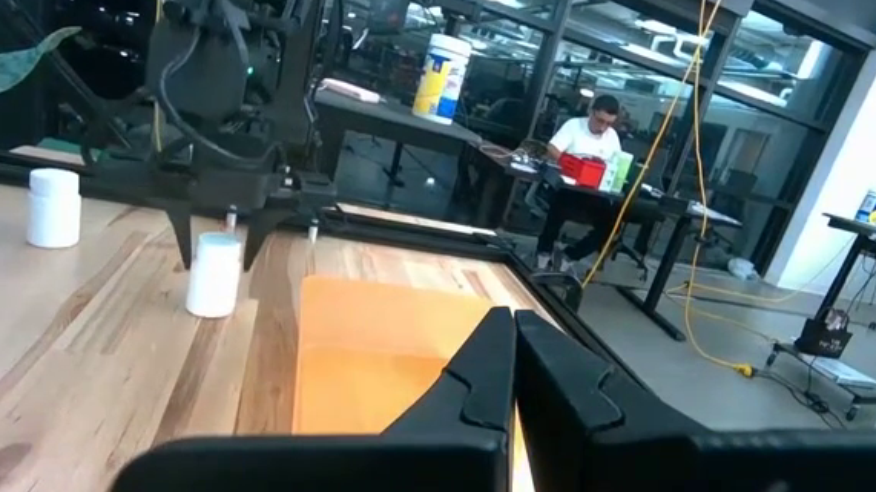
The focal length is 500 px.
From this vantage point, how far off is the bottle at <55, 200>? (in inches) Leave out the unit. 18.6
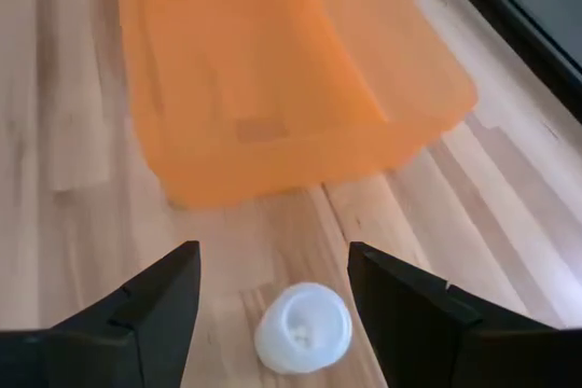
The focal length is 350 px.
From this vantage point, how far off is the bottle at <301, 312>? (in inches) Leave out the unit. 7.1
